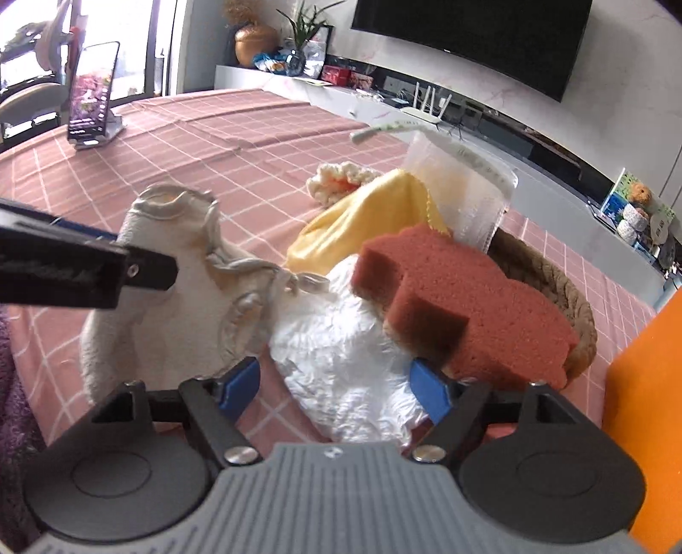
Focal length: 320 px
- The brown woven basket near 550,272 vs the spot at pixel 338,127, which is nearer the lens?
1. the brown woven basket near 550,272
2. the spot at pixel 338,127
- 1
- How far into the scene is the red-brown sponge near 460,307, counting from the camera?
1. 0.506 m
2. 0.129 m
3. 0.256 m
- 2
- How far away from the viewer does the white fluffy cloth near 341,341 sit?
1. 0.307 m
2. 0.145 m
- 2
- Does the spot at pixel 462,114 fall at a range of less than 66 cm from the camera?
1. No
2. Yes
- 1
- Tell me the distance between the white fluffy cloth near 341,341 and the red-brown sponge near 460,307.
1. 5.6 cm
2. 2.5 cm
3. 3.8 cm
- 1
